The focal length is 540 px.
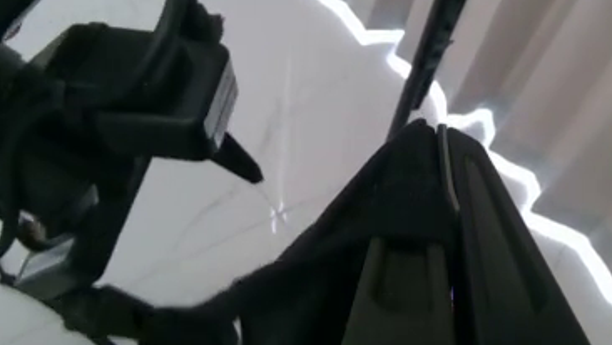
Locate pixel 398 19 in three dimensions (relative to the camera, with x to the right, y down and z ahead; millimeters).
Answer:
(274, -450, 1549)

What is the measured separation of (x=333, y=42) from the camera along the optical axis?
1575mm

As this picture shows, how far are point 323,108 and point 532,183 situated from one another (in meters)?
0.577

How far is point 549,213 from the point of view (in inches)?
48.70

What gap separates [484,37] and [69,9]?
1.096m

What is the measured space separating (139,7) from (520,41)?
1.038 m

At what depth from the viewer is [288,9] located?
163.2 centimetres

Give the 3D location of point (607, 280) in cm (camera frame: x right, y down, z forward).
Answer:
(70.3, 25.4, 117.1)

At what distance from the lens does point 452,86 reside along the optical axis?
140.8 centimetres

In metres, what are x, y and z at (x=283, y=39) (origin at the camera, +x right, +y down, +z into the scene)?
(-0.058, -0.382, 1.561)

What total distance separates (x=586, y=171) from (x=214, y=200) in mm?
828

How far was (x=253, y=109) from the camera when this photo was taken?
141.2 cm

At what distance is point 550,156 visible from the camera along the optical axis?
1212 mm

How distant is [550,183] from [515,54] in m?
0.328

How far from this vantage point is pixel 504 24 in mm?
1205

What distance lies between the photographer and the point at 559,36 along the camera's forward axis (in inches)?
43.63

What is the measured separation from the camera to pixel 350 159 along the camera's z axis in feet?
4.423
